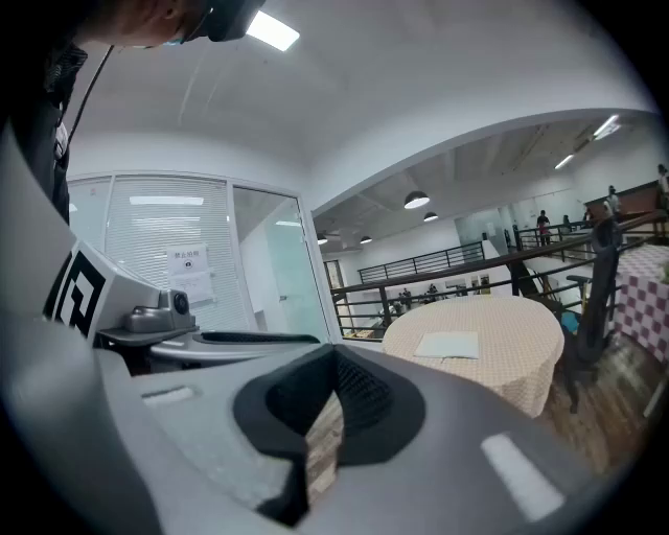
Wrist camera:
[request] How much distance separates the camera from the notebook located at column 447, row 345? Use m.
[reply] 0.63 metres.
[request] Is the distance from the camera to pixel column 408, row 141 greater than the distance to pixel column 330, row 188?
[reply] No.
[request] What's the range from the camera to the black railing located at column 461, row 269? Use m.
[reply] 1.33 metres.
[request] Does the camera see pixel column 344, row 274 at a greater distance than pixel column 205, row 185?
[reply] Yes.
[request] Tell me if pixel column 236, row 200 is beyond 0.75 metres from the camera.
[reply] Yes.
